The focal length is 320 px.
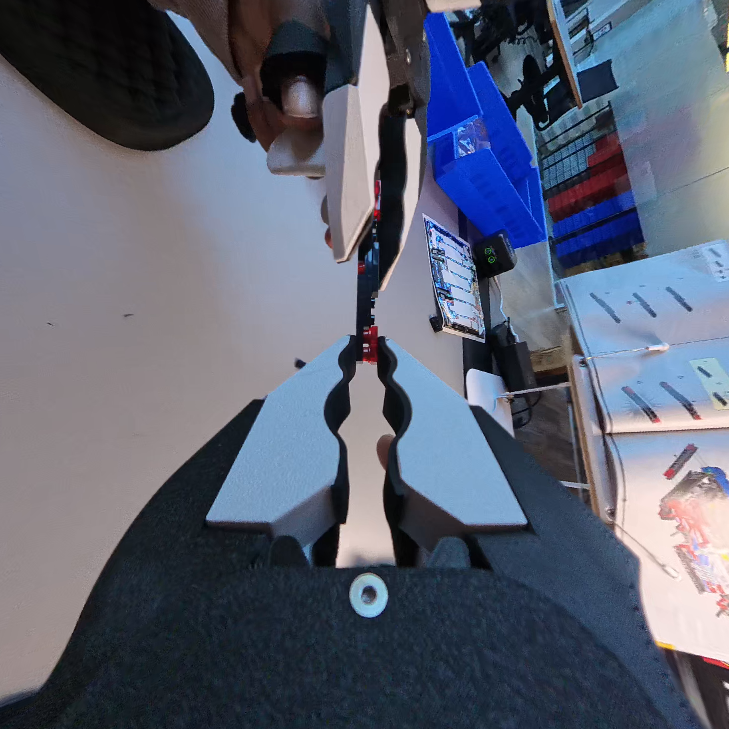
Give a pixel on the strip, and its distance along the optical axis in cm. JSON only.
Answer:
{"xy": [367, 302], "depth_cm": 14.5}

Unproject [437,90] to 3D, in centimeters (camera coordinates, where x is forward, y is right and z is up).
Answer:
(52.3, 11.9, 44.1)

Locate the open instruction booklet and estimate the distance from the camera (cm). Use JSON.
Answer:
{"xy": [672, 402], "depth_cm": 37.0}

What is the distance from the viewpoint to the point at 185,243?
253 mm

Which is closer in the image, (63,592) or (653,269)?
(63,592)

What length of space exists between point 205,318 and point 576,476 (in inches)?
151.49

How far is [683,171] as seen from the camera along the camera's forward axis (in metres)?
3.39

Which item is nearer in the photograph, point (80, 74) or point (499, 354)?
point (80, 74)

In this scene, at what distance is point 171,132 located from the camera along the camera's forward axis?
25.0 centimetres

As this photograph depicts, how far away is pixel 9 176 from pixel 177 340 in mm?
122

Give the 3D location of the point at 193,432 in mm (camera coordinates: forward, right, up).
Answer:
(230, -120, -49)

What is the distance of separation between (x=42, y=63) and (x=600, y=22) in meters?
7.56

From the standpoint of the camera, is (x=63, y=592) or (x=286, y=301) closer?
(x=63, y=592)

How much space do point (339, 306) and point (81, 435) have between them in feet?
0.79

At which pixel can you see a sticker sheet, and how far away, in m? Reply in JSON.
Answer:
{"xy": [455, 277], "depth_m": 0.561}

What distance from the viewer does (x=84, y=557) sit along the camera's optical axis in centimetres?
17.9

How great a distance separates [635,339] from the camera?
1.349 feet

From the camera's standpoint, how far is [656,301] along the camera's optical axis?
418 mm

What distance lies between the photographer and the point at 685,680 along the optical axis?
0.35m

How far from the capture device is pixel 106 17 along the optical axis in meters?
0.23
